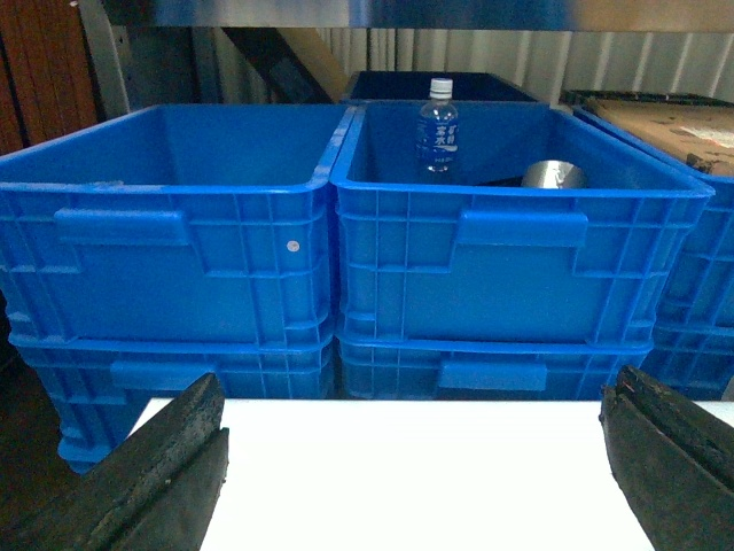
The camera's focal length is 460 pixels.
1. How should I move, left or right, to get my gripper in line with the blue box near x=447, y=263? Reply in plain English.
It's right for the blue box near x=447, y=263.
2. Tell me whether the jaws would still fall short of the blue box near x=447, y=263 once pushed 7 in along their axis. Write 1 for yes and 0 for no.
1
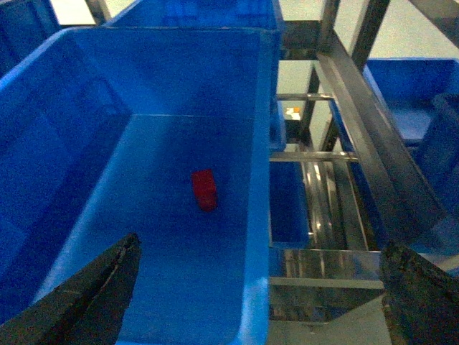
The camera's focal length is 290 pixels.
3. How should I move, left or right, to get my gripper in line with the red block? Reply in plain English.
It's left for the red block.
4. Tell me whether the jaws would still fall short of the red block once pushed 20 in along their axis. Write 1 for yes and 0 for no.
0
